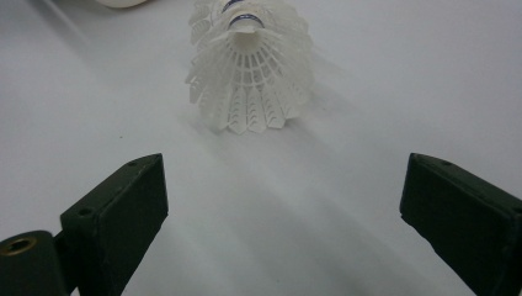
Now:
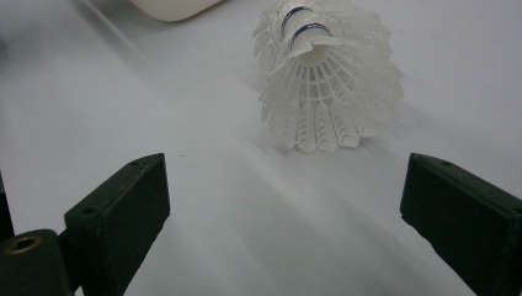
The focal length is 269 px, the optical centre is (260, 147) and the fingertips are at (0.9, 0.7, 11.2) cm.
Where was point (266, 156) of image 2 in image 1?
[201, 136]
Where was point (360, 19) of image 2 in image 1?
[283, 10]
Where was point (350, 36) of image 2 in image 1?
[279, 27]
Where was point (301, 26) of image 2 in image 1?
[235, 16]
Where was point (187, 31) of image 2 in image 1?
[135, 18]
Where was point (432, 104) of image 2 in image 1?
[353, 90]
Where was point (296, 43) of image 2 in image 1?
[230, 32]
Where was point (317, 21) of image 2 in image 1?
[250, 12]
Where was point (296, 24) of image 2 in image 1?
[232, 14]
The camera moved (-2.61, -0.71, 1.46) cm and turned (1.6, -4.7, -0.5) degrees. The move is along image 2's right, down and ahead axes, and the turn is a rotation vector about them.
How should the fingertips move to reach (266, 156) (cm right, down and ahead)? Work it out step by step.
In image 1: (201, 136)
Lens distortion: small
Without the rotation = (201, 136) rotated by (-1.6, 4.7, 0.5) degrees = (224, 143)
Disparity in x = 224 - 266 = -42 px
Pixels from centre = 224 - 260 = -36 px
Depth = (focal length × move right - pixels from centre × move ahead) / disparity = (269 × (-2.61) - (-36) × 1.46) / (-42) = (-702.09 - (-52.56)) / (-42) = -649.53 / (-42) = 15.5 cm
Right of the camera = (x - centre x) × depth / focal length = (266 - 260) × 15.5 / 269 = 0.3 cm
Down from the camera = (y - centre y) × depth / focal length = (156 - 147) × 15.5 / 269 = 0.5 cm
Offset = (right, down, depth) - fingertips = (0.3, 0.5, 15.5) - (0.9, 0.7, 11.2) = (-0.6, -0.2, 4.3) cm
Would the fingertips close on that exact spot? no
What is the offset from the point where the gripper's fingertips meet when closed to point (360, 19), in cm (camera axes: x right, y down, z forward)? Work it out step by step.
In image 1: (283, 10)
Lens distortion: small
Without the rotation = (283, 10) rotated by (-1.6, 4.7, 0.5) degrees = (306, 18)
Disparity in x = 306 - 360 = -54 px
Pixels from centre = 306 - 260 = 46 px
Depth = (focal length × move right - pixels from centre × move ahead) / disparity = (269 × (-2.61) - 46 × 1.46) / (-54) = (-702.09 - 67.16) / (-54) = -769.25 / (-54) = 14.2 cm
Right of the camera = (x - centre x) × depth / focal length = (360 - 260) × 14.2 / 269 = 5.3 cm
Down from the camera = (y - centre y) × depth / focal length = (19 - 147) × 14.2 / 269 = -6.8 cm
Offset = (right, down, depth) - fingertips = (5.3, -6.8, 14.2) - (0.9, 0.7, 11.2) = (4.4, -7.5, 3.0) cm
Would the fingertips close on that exact spot? no
